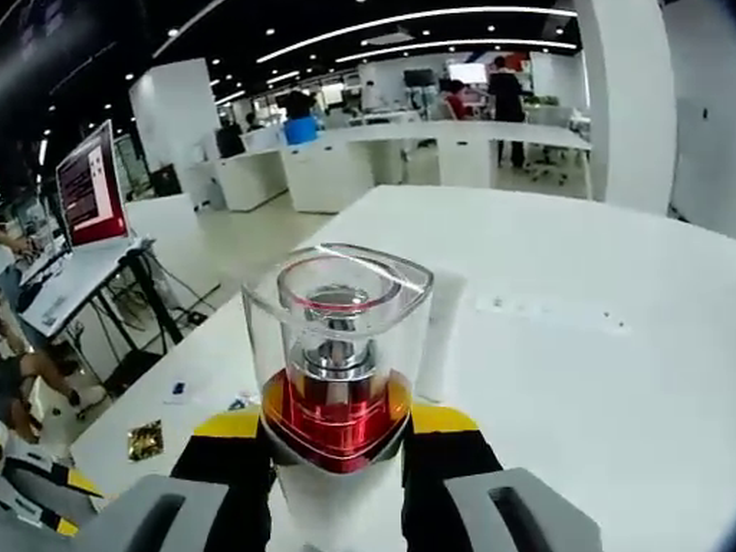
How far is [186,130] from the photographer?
3.48m

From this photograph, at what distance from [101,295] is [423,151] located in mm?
4483

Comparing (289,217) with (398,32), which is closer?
(289,217)

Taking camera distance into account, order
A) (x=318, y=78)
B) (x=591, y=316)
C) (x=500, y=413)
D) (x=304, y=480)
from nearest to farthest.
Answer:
(x=304, y=480)
(x=500, y=413)
(x=591, y=316)
(x=318, y=78)

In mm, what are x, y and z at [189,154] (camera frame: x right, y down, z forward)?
(-2565, -1797, 3623)

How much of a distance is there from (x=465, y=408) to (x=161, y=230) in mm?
1988

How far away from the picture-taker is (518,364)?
0.35 meters

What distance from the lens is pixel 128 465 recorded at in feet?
0.83

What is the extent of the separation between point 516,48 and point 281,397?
6679mm

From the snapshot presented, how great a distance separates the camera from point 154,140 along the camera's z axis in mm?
3383

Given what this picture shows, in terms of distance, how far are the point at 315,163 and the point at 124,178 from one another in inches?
154.28

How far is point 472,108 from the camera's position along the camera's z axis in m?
3.73

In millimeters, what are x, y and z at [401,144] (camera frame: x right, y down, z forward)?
(435, -1580, 3421)

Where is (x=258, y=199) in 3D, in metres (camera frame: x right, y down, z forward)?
(-1.387, -0.990, 3.616)

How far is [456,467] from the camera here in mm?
64

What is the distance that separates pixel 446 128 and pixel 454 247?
2.19 metres

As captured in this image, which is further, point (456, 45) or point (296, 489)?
point (456, 45)

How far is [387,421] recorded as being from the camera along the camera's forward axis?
0.254 feet

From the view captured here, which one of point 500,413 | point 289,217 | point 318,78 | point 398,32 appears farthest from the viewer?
point 318,78

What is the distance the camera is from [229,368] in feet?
1.35

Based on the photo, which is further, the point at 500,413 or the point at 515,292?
the point at 515,292

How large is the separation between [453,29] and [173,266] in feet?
19.34

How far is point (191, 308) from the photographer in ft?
6.15
